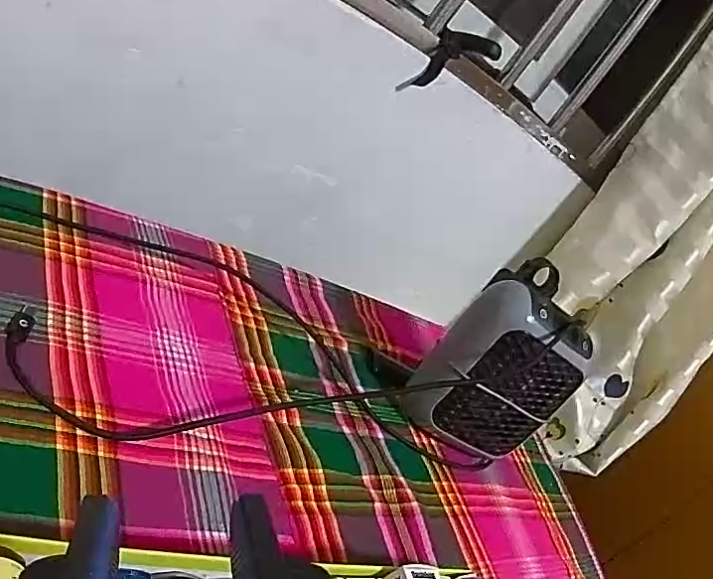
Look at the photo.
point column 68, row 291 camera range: 31.9 cm
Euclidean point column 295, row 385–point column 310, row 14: 36.6 cm
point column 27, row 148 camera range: 50.5 cm
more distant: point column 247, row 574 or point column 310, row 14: point column 310, row 14
